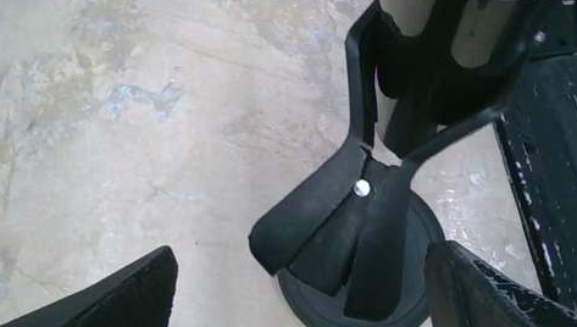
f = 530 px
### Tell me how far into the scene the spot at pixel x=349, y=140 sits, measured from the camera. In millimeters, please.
about 126mm

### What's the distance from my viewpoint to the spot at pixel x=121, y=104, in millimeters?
about 412mm

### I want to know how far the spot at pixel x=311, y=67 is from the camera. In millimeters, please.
about 419mm

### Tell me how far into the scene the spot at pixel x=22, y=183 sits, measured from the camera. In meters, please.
about 0.386m

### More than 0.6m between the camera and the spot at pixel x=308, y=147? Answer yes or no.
no

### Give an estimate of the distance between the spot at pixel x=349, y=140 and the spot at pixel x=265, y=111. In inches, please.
about 11.1in

